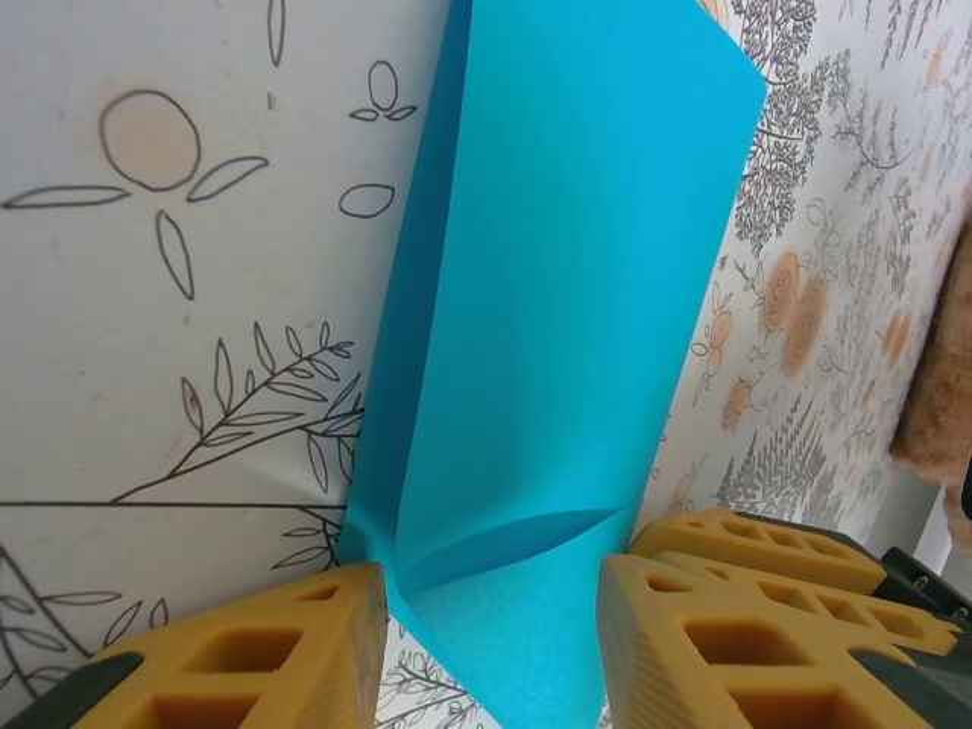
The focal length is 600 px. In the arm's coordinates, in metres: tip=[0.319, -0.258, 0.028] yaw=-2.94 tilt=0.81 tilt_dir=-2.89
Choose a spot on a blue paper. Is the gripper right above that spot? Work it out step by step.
Blue paper: at (593, 125)
Spot straight below the gripper: (441, 553)
Offset right in the picture ~ 0.037 m
Offset up in the picture ~ 0.066 m
Picture right, in the arm's axes = (cos(yaw), sin(yaw)) = (cos(-2.94), sin(-2.94)) = (-0.980, -0.200)
Picture up, in the arm's axes = (-sin(yaw), cos(yaw)) = (0.200, -0.980)
Move = offset right * picture right + offset up * picture up = 0.037 * (-0.980, -0.200) + 0.066 * (0.200, -0.980) = (-0.023, -0.072) m
New position = tip + move = (0.319, -0.258) + (-0.023, -0.072) = (0.296, -0.330) m
Distance to move = sqrt((-0.023)**2 + (-0.072)**2) = 0.076 m
Lined up (within 0.02 m)? 0.076 >= 0.02, so no
